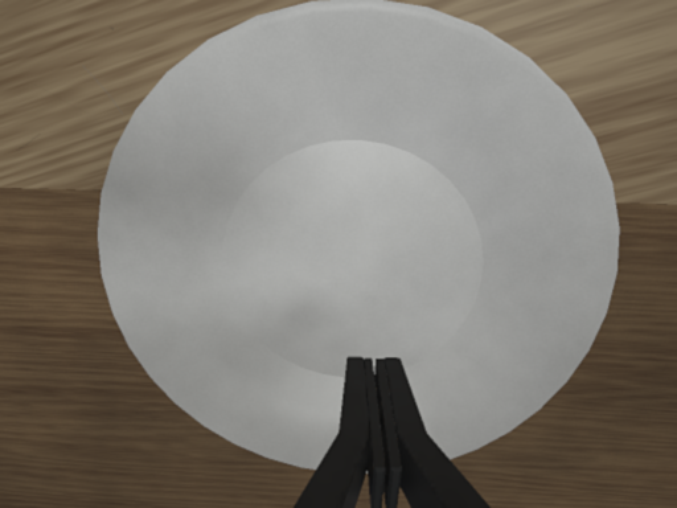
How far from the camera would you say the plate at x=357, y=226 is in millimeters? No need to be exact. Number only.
153

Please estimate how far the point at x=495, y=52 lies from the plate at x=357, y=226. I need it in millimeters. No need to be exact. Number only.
72

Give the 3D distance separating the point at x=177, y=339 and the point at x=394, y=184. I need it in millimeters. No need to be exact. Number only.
108

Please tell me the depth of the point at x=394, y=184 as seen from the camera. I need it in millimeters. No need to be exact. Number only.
146

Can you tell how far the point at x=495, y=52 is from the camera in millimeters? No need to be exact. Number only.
113

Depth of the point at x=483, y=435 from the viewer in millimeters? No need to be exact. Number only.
169

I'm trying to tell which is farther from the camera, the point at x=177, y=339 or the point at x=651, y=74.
point at x=177, y=339

